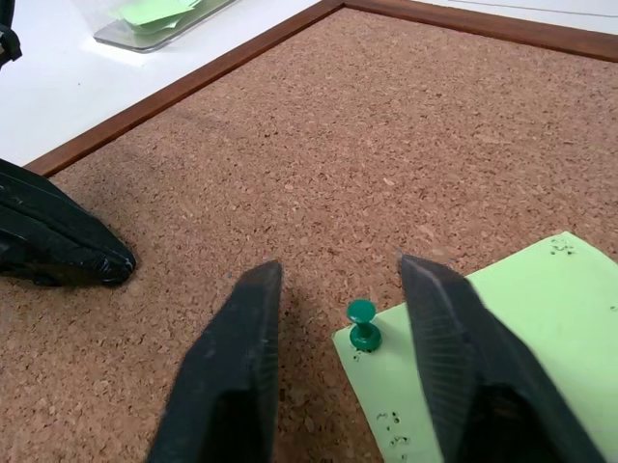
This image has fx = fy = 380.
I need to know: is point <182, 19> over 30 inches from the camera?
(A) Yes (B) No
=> B
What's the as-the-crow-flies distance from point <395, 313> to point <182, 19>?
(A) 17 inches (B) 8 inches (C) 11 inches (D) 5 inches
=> C
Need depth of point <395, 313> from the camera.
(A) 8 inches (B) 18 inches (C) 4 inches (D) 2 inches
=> C
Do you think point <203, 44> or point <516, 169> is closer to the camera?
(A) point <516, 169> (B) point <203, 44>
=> A
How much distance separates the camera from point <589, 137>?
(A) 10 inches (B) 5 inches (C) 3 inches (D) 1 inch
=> B
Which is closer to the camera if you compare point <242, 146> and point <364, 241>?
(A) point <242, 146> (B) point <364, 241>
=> B
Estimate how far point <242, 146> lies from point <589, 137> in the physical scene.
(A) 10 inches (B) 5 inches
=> B
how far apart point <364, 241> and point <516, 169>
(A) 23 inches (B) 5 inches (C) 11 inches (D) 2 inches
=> D
